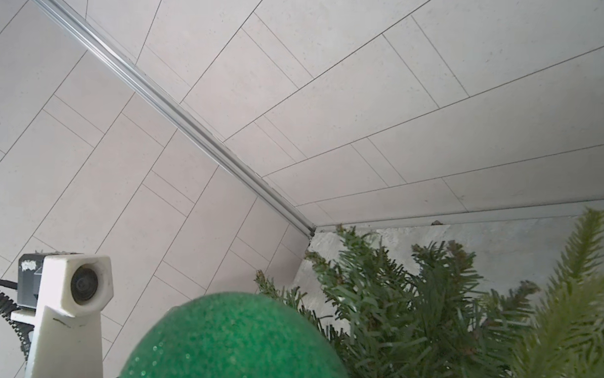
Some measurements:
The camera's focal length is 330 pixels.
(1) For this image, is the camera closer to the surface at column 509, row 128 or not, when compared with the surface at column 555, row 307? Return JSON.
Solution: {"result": false}
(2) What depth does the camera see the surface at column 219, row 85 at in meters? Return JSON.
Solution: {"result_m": 0.638}
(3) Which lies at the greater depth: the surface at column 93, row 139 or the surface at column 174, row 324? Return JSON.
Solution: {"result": "surface at column 93, row 139"}
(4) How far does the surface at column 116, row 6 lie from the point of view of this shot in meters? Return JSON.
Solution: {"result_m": 0.571}
